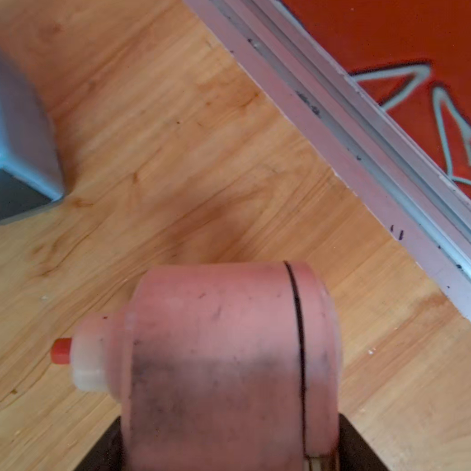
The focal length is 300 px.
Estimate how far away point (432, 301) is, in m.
0.180
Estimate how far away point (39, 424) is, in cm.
17.4
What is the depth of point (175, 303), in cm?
7.7
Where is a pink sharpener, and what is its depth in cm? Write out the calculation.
Pixel: (220, 350)
Edge pixels: (116, 398), (337, 398)
Span in pixels = 337 - 116 = 221 px
Real span ≈ 5.2 cm
Distance = focal length × real span / span in pixels = 300 × 5.2 / 221 = 7.1 cm
